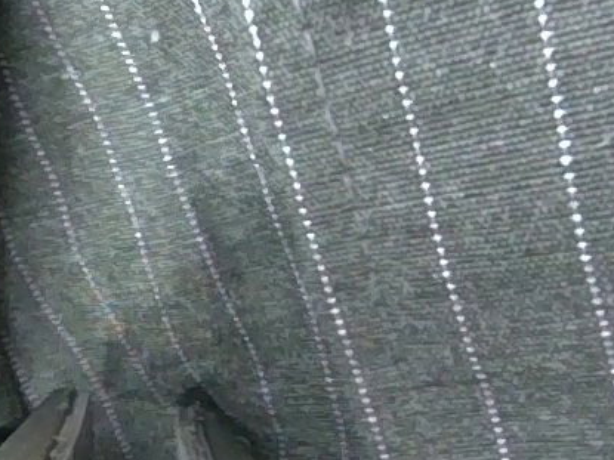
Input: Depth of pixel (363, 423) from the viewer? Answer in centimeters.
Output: 12 cm.
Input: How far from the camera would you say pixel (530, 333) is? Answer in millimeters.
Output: 105 mm.
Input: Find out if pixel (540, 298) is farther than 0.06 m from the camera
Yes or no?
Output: Yes.
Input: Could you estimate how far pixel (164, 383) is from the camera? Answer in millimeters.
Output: 138 mm.
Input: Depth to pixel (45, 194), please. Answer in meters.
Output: 0.14 m.
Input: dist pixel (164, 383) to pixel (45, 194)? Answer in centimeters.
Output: 3 cm.
